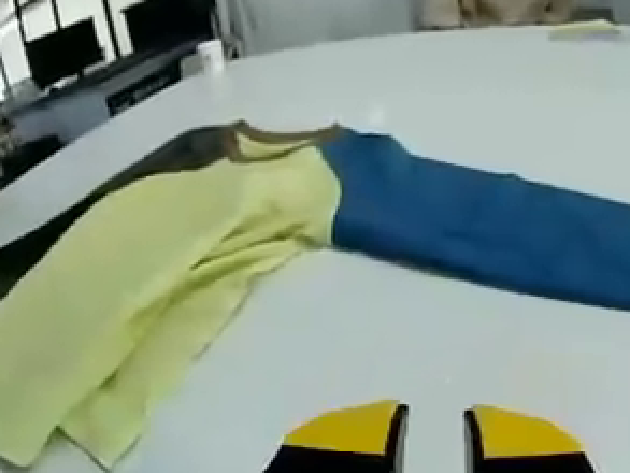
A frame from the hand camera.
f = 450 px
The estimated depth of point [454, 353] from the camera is 21.6 centimeters.
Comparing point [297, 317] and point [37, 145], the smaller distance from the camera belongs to point [297, 317].
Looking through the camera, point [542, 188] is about 31.1 centimeters away.
